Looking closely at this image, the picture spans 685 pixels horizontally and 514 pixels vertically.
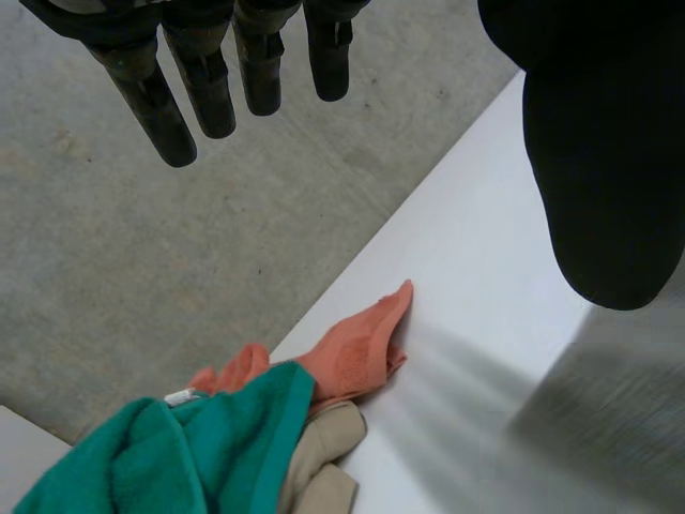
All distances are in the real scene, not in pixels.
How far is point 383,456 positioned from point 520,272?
17.8cm

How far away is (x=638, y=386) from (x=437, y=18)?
662mm

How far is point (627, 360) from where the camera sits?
8.75 inches

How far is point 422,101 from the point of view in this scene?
0.69m

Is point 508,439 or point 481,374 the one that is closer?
point 508,439

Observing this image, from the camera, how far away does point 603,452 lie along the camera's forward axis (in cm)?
20.0

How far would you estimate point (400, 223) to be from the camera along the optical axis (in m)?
0.64

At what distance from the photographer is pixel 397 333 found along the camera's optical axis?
0.41 metres

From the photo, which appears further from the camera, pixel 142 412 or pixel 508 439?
pixel 142 412

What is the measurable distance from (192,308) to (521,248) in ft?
1.55

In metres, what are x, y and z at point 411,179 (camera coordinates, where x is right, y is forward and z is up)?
(0.114, 0.705, 0.136)

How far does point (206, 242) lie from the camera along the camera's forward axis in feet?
2.04

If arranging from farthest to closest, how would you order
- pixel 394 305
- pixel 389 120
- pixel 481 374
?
pixel 389 120, pixel 394 305, pixel 481 374

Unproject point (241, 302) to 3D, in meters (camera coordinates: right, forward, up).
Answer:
(-0.157, 0.647, -0.065)

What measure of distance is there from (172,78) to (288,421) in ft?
1.63

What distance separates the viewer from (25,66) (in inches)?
20.85

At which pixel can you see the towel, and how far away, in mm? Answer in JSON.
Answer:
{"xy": [351, 356], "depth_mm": 358}

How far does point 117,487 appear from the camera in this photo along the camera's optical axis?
0.30 metres
